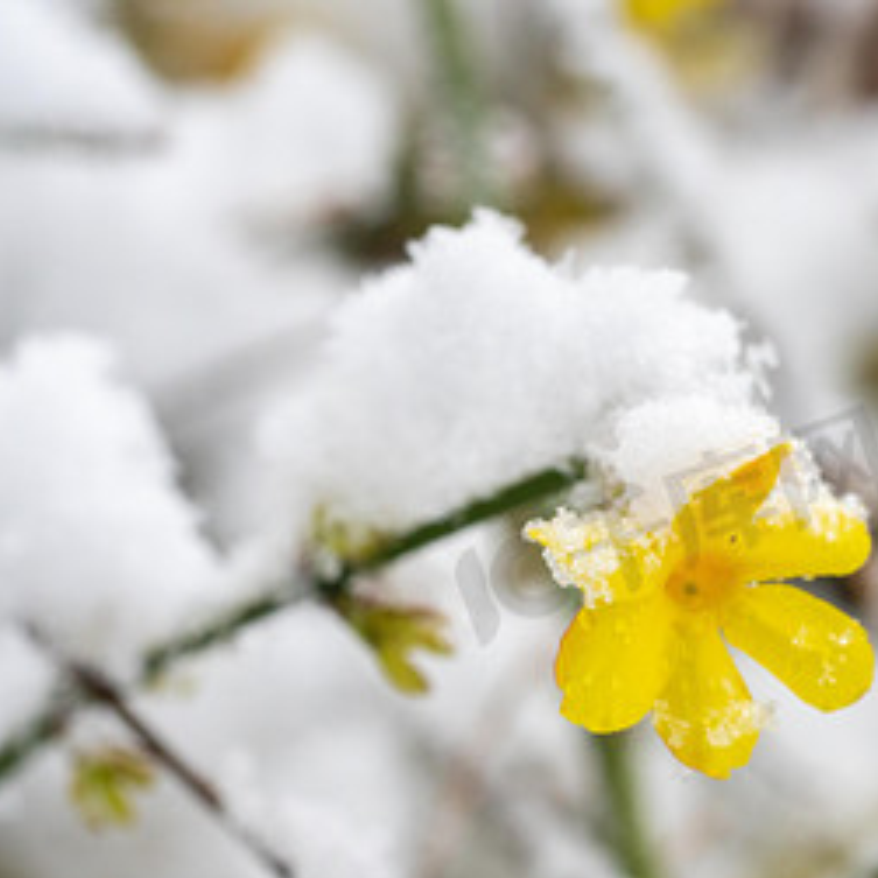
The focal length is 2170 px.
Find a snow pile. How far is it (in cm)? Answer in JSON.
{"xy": [508, 379], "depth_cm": 15.1}
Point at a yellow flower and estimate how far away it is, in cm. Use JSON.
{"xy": [704, 613], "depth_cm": 14.4}
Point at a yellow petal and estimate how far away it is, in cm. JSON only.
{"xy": [704, 704], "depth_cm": 14.0}
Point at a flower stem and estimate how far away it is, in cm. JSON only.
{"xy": [225, 631], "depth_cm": 16.4}
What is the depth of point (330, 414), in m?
0.163
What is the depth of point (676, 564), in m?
0.142
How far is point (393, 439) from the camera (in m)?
0.158
